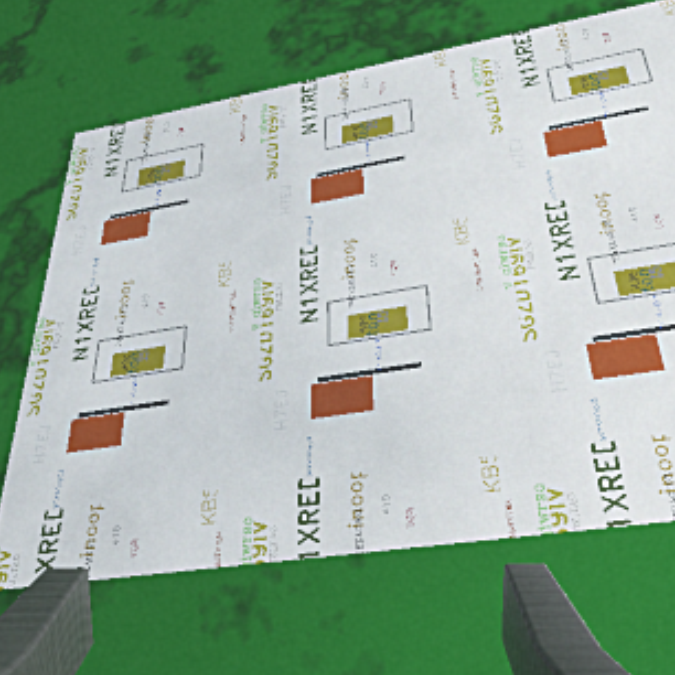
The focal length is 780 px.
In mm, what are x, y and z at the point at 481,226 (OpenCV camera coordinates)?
(53, -41, 284)

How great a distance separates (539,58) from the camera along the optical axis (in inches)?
12.42

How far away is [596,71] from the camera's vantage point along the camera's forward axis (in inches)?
11.96

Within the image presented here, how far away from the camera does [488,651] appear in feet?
0.71

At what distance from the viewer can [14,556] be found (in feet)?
0.90

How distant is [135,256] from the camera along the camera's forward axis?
1.066 feet

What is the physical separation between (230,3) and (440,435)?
25.8cm

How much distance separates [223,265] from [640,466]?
0.559 ft

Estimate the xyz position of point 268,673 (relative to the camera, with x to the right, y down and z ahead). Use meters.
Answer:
(-0.020, 0.098, 0.230)

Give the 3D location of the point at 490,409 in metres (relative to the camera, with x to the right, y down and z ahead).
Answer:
(0.049, 0.023, 0.249)

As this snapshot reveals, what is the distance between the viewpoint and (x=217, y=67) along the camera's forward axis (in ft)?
1.21

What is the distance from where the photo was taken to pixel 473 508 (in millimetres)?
236

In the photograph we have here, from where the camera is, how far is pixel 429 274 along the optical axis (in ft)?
0.92

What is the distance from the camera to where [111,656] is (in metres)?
0.25
